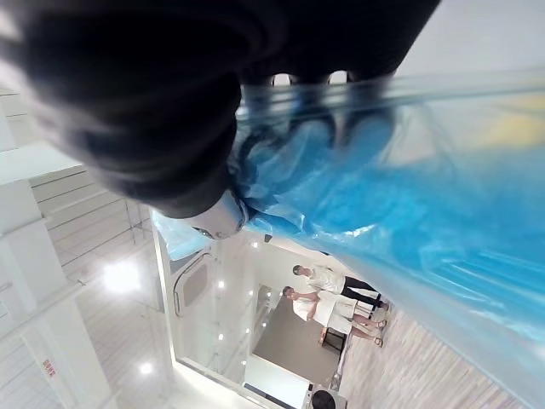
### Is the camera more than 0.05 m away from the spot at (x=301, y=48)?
yep

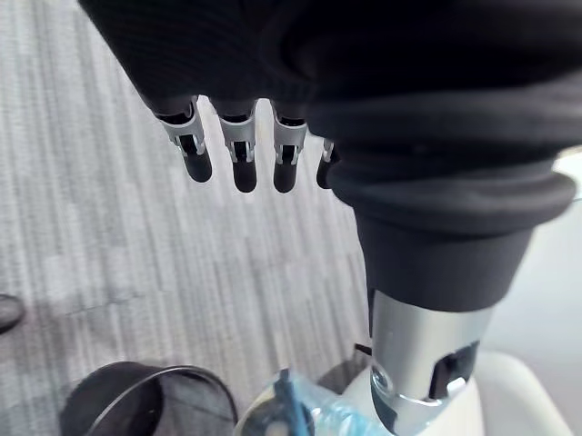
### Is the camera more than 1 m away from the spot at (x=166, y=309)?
nope

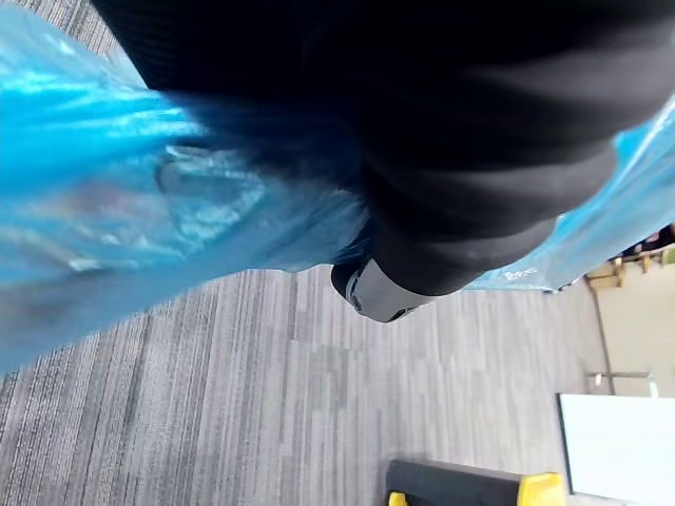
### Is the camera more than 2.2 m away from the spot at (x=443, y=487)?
nope

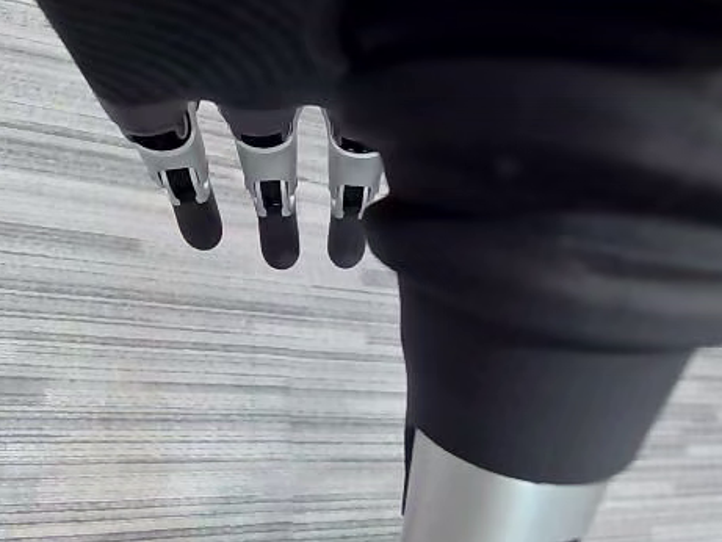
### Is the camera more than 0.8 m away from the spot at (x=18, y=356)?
nope

